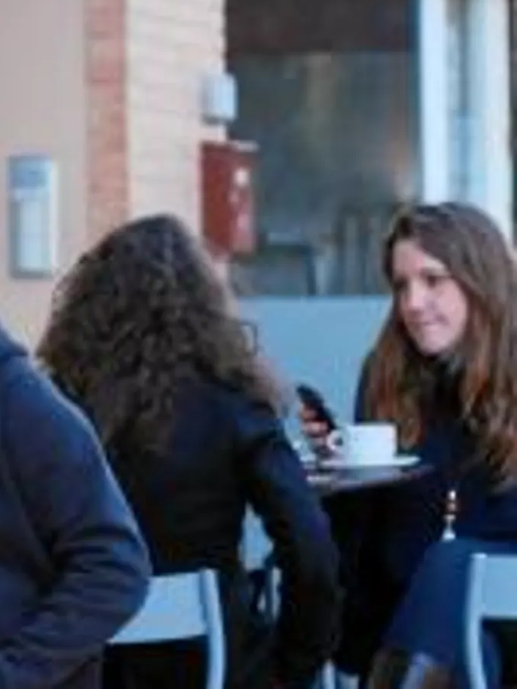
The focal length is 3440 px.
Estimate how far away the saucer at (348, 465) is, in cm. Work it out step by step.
Edges: (317, 464), (420, 460)
Physical size ≈ 23.8 cm
Size in pixels = sqrt((420 - 317)^2 + (464 - 460)^2) = 103 px
Distance from the camera = focal length * physical size / size in pixels = 3440 * 23.8 / 103 = 794.9 cm
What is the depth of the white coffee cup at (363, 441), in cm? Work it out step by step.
Edges: (339, 445), (397, 445)
Physical size ≈ 13.5 cm
Size in pixels = 397 - 339 = 58 px
Distance from the camera = focal length * physical size / size in pixels = 3440 * 13.5 / 58 = 800.7 cm
